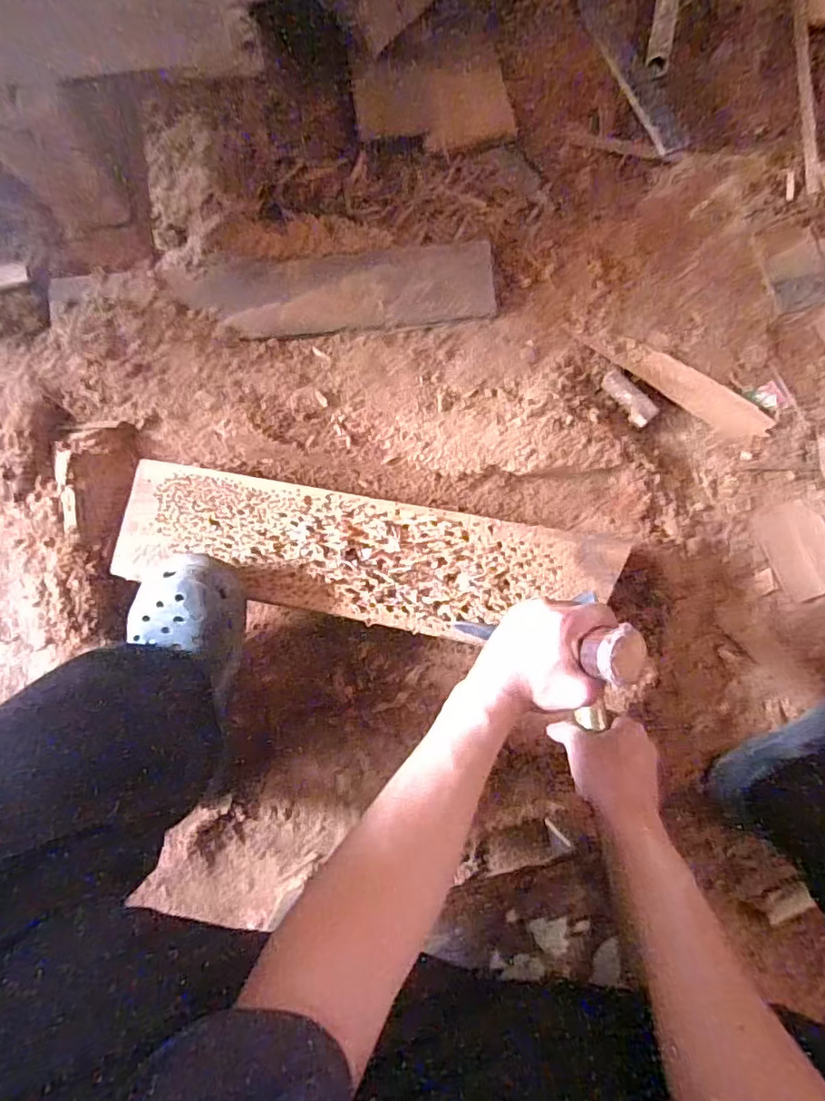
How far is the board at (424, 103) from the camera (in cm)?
69.7
